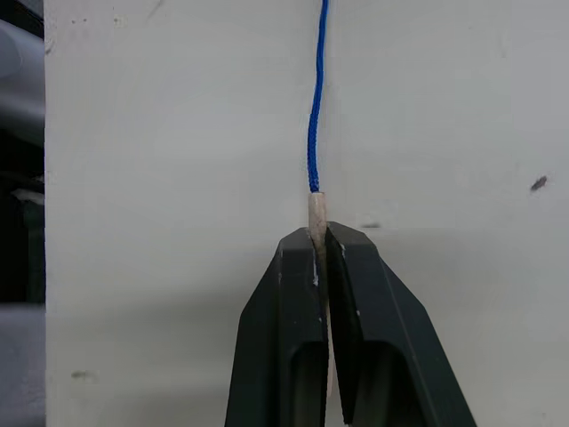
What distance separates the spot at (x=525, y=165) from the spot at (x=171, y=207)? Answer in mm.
115 mm
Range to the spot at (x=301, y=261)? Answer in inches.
2.9 in
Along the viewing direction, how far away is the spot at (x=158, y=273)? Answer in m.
0.101 m
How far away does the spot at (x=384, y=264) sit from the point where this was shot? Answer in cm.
7.3 cm
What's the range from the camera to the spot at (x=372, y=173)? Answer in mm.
110 mm
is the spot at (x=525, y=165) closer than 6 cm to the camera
no
